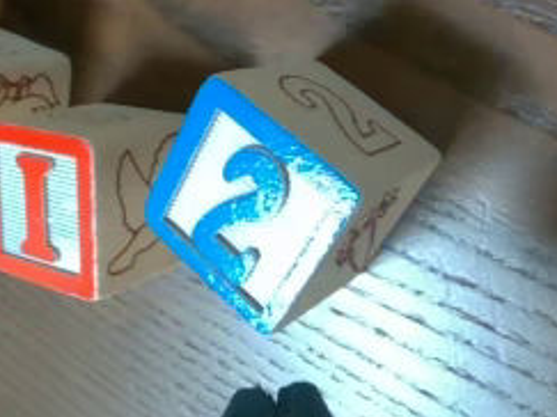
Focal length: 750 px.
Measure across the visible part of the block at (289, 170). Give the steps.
Physical span ≈ 4.0 cm
Endpoints: (206, 281), (352, 87)
Apparent span = sqrt((352 - 206)^2 + (281 - 87)^2) = 243 px
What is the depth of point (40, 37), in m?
0.171
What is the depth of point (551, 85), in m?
0.111
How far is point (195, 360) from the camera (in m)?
0.163
